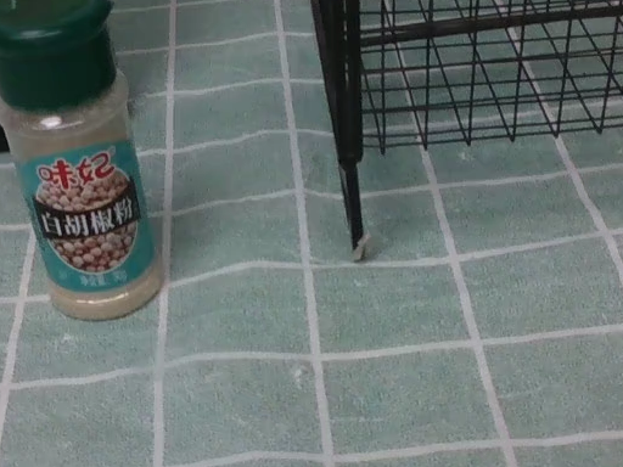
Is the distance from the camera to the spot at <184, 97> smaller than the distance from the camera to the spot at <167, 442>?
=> no
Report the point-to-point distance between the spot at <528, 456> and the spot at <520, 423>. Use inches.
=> 0.5 inches
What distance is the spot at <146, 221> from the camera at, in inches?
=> 13.6 inches
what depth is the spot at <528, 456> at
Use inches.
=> 11.7 inches
